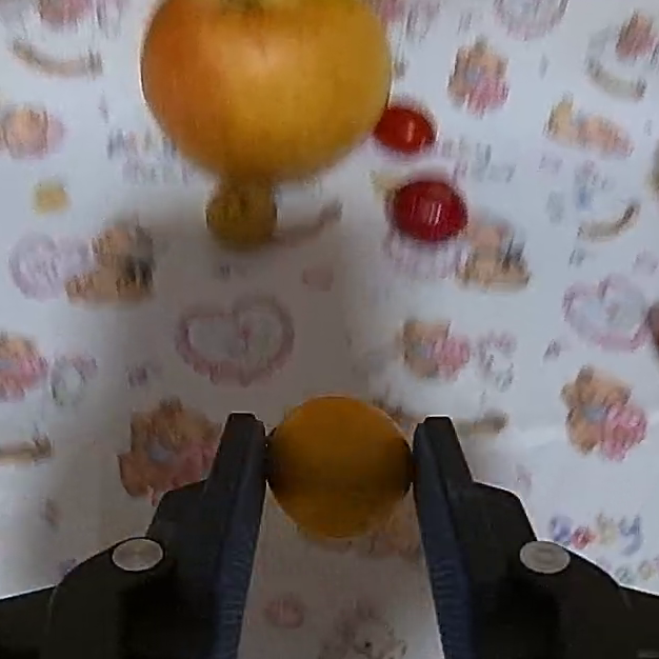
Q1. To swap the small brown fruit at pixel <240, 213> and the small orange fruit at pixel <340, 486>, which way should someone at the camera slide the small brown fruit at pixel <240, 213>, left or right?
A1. right

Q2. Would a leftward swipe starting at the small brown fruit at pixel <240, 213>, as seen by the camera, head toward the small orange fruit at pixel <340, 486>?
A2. no

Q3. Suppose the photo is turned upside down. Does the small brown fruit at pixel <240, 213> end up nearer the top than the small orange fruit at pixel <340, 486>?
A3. no

